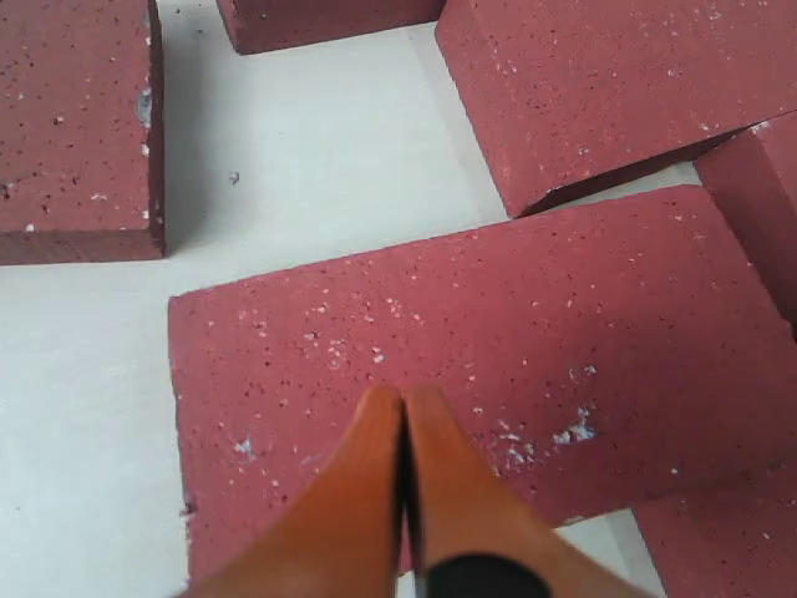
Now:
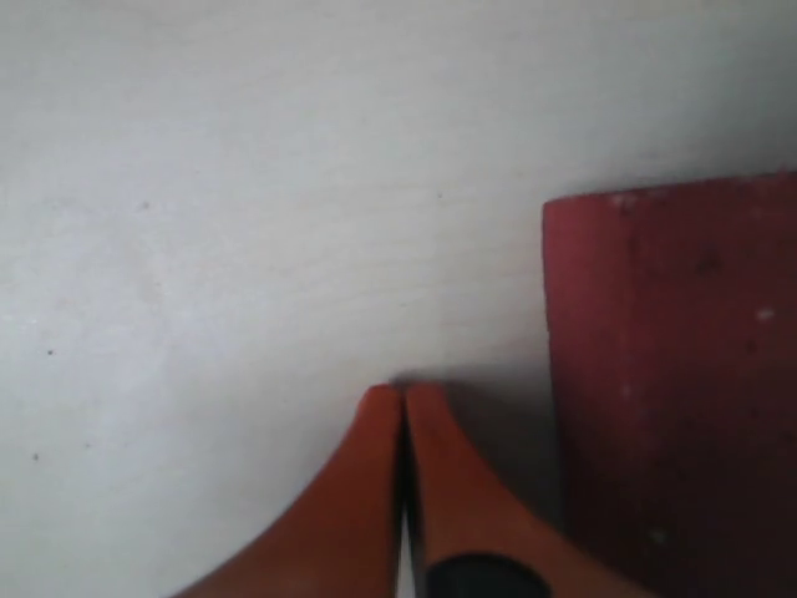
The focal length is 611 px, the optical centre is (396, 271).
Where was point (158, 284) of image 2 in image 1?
out of view
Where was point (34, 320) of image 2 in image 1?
out of view
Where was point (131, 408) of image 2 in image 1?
out of view
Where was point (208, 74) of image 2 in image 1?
out of view
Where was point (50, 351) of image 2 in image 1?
out of view
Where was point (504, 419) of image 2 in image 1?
out of view
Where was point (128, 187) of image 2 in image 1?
out of view
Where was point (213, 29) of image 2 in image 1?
out of view
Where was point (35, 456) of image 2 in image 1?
out of view
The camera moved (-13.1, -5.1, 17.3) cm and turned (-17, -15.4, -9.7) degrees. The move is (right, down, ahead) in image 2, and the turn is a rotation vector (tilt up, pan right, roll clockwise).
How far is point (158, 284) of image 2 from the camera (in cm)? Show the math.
Match in image 1: out of view, so can't triangulate
Depth by eye ≈ 12.7 cm
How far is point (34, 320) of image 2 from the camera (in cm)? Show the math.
Match in image 1: out of view, so can't triangulate
Depth by eye ≈ 12.8 cm
